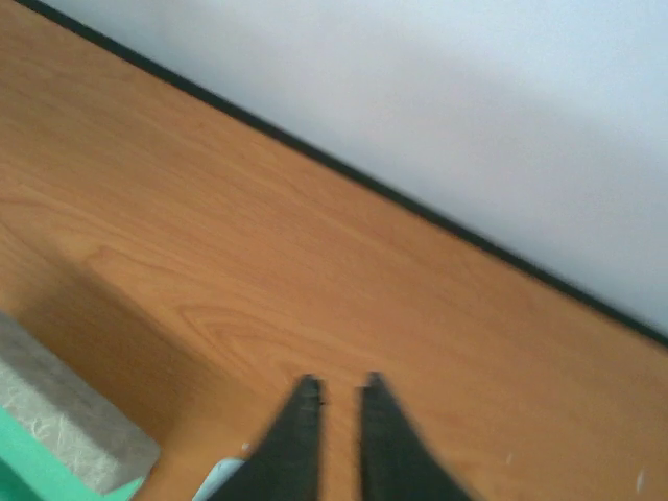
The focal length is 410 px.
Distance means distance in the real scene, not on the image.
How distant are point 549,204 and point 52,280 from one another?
16.80 inches

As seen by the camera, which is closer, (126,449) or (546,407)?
(126,449)

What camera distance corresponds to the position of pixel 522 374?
34.8 centimetres

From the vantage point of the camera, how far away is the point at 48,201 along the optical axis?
355 millimetres

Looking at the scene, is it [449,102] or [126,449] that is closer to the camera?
[126,449]

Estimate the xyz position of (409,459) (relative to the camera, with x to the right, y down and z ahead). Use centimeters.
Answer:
(1.1, 3.0, 5.8)

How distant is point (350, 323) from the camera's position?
1.133ft

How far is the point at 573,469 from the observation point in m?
0.32

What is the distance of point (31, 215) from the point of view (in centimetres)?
34.6

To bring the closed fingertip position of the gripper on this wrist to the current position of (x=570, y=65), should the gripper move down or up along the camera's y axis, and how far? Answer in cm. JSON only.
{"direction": "up", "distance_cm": 15.8}

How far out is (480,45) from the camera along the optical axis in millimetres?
295

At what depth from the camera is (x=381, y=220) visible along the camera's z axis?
15.82 inches

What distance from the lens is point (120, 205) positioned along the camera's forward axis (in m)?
0.36

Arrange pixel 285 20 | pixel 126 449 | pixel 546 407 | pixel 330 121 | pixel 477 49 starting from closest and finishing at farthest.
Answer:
pixel 126 449 → pixel 477 49 → pixel 546 407 → pixel 285 20 → pixel 330 121

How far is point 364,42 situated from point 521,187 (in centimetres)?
18.8

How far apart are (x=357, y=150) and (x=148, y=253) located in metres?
0.23

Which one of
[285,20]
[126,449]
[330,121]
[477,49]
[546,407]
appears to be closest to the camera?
[126,449]

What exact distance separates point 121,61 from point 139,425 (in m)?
0.39

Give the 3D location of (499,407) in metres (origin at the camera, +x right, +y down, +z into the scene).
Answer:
(0.135, 0.130, 0.330)

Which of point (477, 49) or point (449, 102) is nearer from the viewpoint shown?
point (477, 49)

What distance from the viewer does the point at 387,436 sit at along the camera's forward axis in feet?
0.21

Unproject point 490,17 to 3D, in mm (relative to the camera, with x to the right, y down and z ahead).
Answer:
(107, -159, 277)

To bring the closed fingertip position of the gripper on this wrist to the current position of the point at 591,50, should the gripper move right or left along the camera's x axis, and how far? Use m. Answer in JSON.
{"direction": "right", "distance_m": 0.166}

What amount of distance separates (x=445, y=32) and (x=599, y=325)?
30.0 cm

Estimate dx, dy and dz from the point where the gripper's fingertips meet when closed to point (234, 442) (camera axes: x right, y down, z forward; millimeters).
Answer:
(-72, 105, 192)

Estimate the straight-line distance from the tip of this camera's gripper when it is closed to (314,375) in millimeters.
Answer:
234

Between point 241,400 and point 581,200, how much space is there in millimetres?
325
